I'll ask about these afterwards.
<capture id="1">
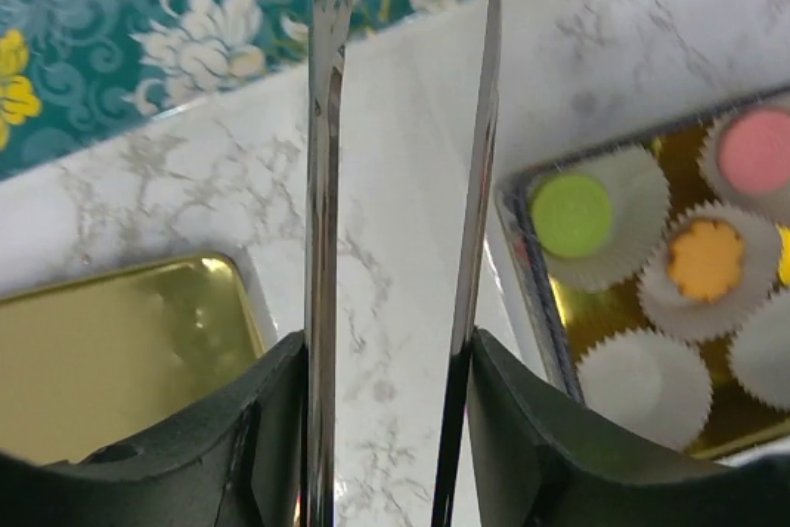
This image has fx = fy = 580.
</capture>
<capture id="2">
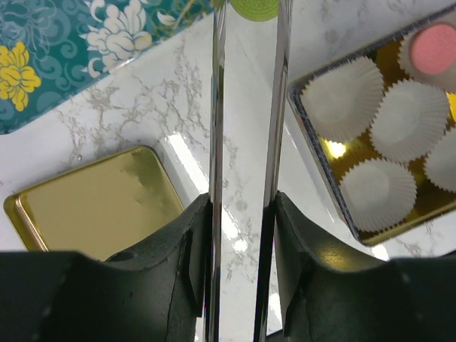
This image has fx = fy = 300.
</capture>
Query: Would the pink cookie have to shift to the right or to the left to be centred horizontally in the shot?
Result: left
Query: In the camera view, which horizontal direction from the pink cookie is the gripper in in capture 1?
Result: left
